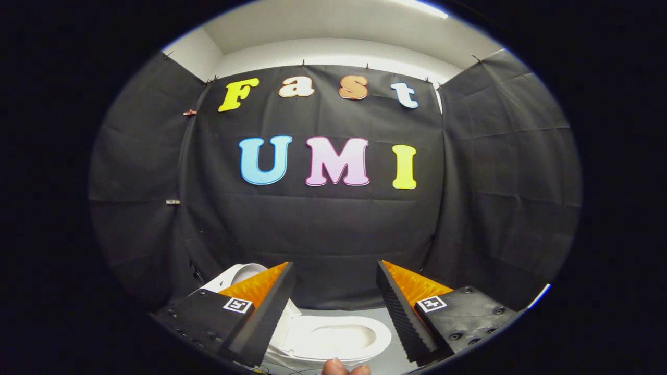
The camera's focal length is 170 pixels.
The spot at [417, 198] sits 95 centimetres from the camera.
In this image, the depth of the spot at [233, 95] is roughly 84 centimetres.
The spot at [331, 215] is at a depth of 91 centimetres.
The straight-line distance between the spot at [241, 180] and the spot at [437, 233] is 131 centimetres.
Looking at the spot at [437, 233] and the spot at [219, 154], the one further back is the spot at [437, 233].
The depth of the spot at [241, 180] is 86 centimetres.
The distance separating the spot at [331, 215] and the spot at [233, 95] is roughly 120 centimetres.
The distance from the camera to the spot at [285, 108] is 90 centimetres.
